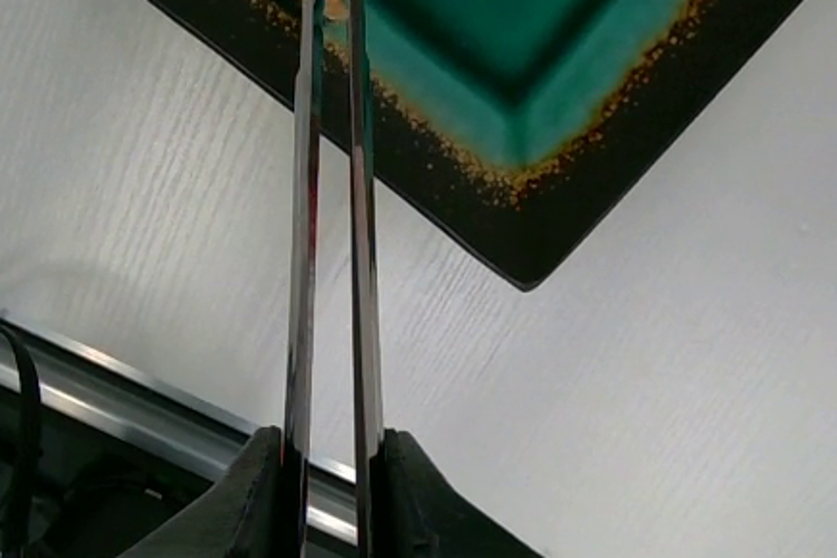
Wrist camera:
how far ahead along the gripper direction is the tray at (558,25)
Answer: 15.2cm
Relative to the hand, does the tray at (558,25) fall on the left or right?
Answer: Right
